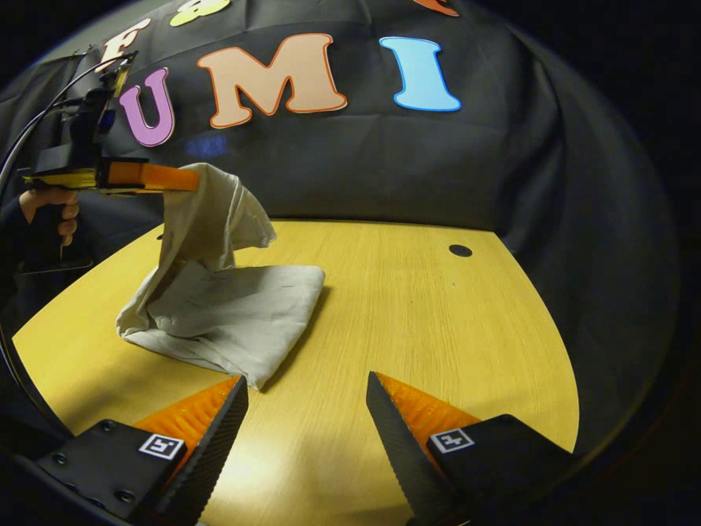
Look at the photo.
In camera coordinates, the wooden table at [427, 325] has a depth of 34.4 cm.
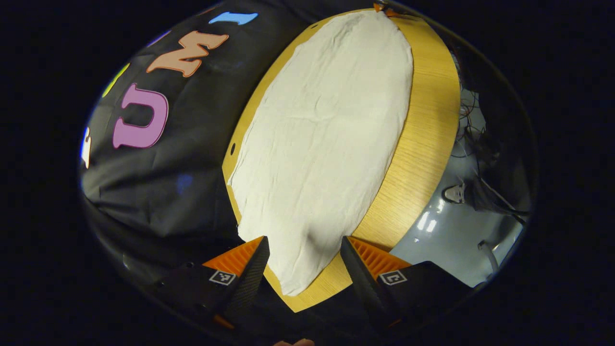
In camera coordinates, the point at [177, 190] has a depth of 54.1 cm.
